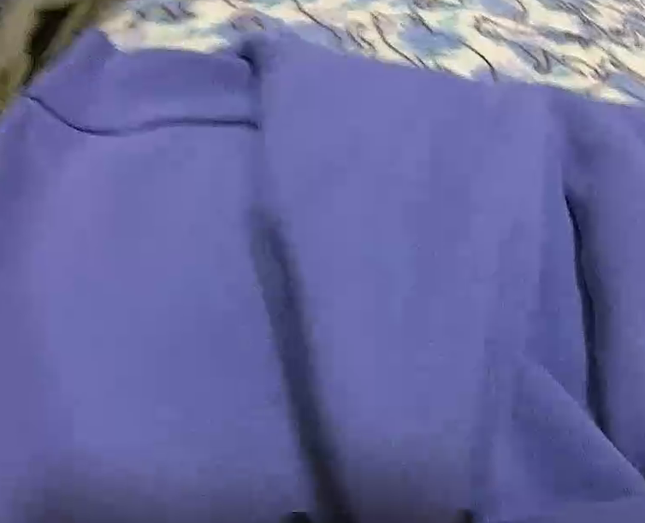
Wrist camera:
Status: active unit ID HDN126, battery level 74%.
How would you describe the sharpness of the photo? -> Soft and somewhat blurry
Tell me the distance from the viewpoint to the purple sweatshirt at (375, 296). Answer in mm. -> 144 mm
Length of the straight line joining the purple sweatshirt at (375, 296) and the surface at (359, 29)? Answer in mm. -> 232 mm
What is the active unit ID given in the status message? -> The active unit ID is HDN126.
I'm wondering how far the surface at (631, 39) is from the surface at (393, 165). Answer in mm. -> 401 mm
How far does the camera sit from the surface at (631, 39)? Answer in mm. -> 411 mm
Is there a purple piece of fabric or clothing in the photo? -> Yes, a purple piece of fabric or clothing fills most of the photo.
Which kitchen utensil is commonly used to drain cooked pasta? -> A colander
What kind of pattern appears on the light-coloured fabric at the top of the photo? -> It has a pattern of blue patches and dark, curving lines on a pale background.
